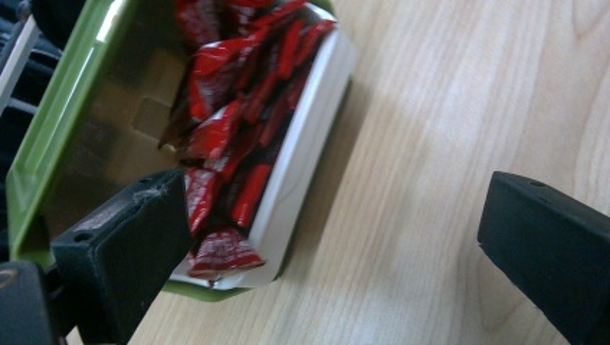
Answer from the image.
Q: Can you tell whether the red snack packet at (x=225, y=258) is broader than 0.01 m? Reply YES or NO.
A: YES
